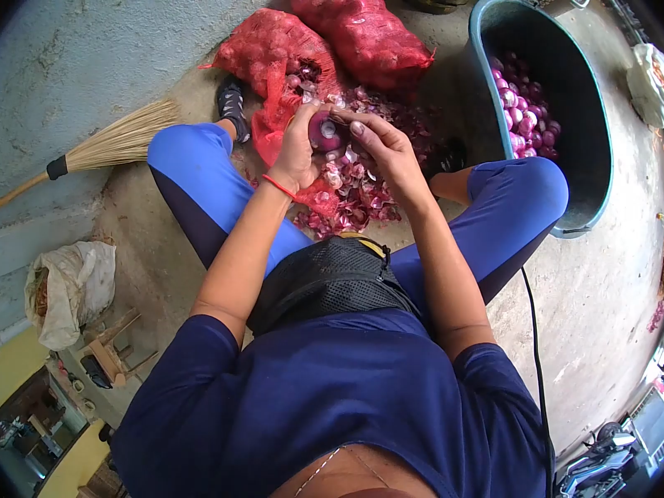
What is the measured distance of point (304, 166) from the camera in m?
0.294

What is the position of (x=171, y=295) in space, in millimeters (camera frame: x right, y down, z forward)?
(-675, 196, 907)

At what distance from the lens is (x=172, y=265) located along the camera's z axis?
2.850 feet

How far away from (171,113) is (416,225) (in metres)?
0.913

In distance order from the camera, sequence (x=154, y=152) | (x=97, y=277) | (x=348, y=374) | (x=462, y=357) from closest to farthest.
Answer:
(x=348, y=374) < (x=462, y=357) < (x=154, y=152) < (x=97, y=277)

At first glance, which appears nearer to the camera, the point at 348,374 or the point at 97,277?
the point at 348,374

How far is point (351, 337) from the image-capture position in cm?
24.6

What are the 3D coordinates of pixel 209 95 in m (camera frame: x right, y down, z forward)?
(-0.430, -0.540, 0.703)

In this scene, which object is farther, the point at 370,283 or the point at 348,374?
the point at 370,283

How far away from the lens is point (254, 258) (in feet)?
1.067

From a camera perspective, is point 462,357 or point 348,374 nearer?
point 348,374

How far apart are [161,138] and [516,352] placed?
1.377m

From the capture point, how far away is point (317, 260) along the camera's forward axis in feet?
1.100

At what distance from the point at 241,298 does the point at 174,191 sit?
182 mm

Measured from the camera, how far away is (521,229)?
29.6 centimetres

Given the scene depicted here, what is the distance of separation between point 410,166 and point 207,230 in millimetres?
281

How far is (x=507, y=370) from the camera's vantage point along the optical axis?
204mm

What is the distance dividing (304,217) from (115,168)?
874 millimetres

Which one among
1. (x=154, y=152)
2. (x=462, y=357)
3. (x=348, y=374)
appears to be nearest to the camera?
(x=348, y=374)

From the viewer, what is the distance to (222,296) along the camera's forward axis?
31.4 centimetres

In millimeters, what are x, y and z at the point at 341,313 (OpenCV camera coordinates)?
(12, 80, 310)

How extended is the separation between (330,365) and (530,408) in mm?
193

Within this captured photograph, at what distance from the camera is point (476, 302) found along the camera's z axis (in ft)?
1.015
